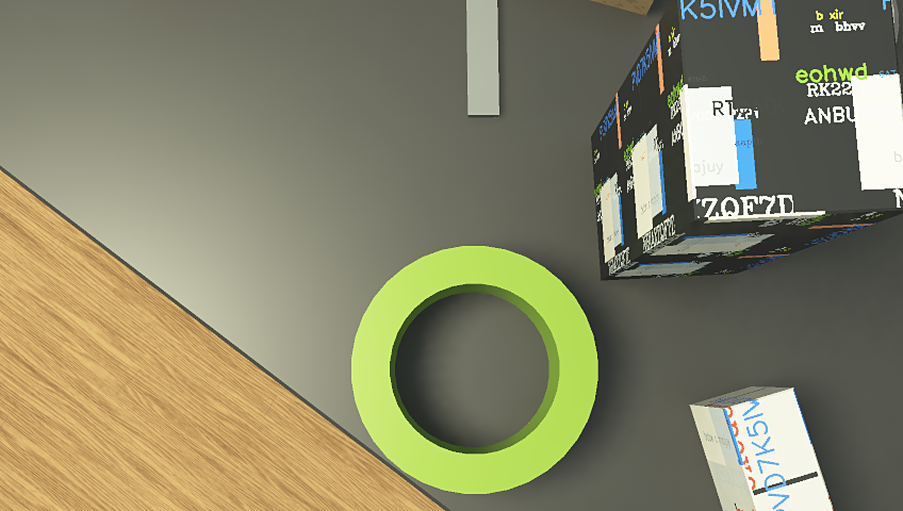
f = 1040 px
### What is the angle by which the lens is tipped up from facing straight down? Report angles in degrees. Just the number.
7

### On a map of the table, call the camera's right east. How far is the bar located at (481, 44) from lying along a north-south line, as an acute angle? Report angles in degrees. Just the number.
2

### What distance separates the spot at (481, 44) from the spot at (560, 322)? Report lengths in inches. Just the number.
6.0

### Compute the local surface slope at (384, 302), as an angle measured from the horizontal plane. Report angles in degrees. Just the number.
0

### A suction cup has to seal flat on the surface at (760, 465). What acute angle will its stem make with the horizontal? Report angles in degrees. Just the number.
90

